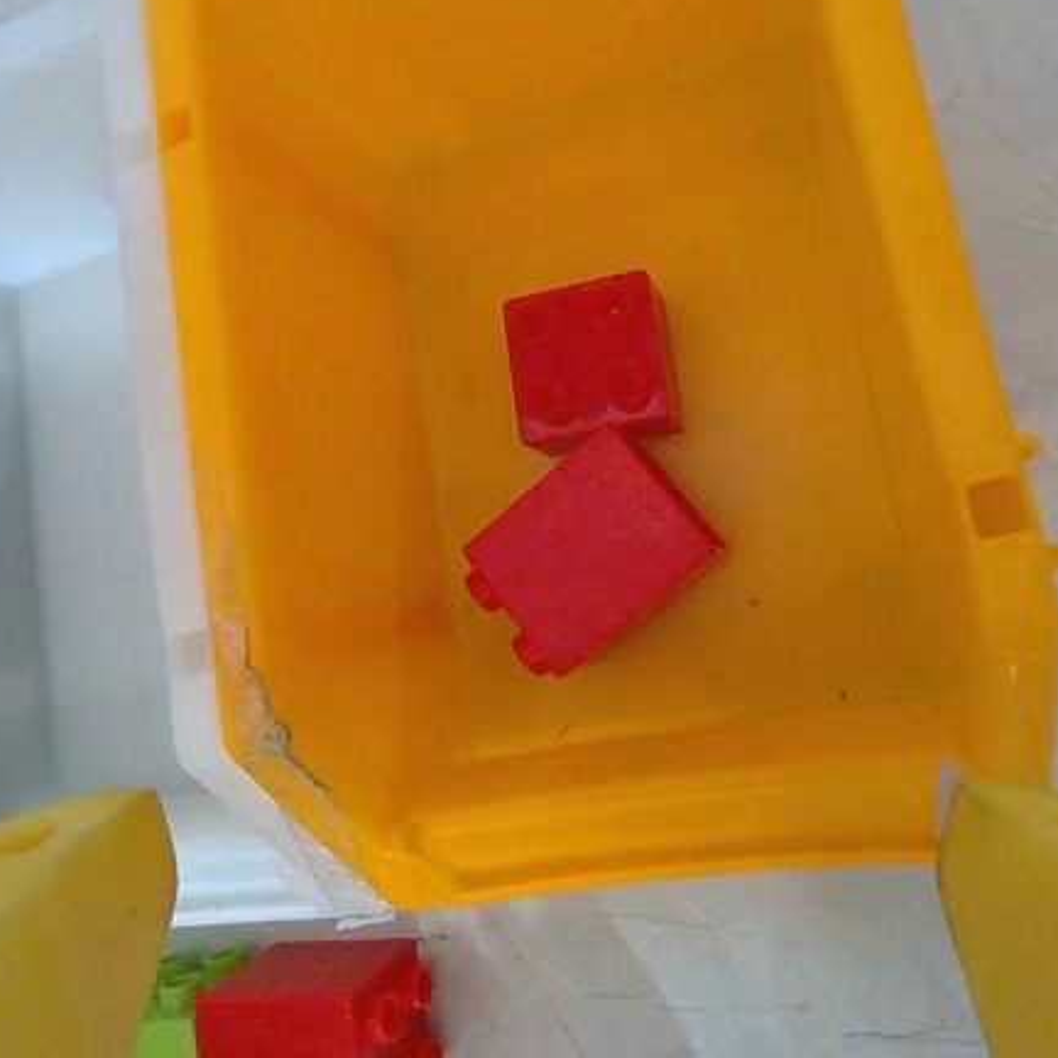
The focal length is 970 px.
To help someone find the red block at (589, 554), should I tell them to look left of the red lego at (322, 997) in the image?
=> no
Which direction, left or right, would the red block at (589, 554) need to go to end up on the other side of the red lego at (322, 997) as seen by the camera?
=> left
